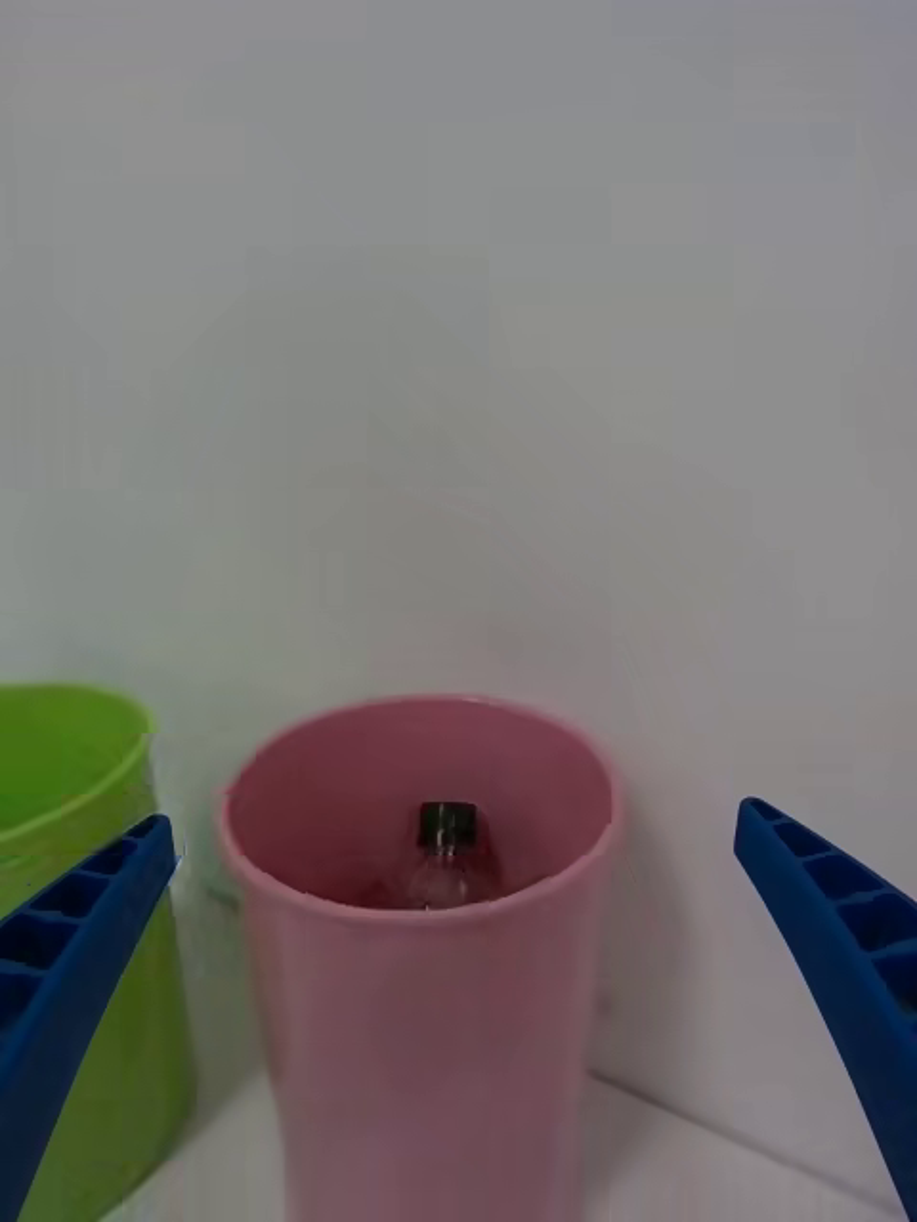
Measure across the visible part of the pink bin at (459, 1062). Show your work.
Actual span ≈ 13.2 cm
Edges: (253, 959), (593, 959)
Apparent span = 593 − 253 = 340 px
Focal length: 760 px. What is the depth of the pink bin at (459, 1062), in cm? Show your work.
Depth = focal length × actual span / apparent span = 760 × 13.2 / 340 = 29.5 cm
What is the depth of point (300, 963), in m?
0.26
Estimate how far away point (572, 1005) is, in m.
0.29
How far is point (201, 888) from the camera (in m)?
0.57
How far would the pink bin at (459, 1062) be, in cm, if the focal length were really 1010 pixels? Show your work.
Depth = focal length × actual span / apparent span = 1010 × 13.2 / 340 = 39.2 cm
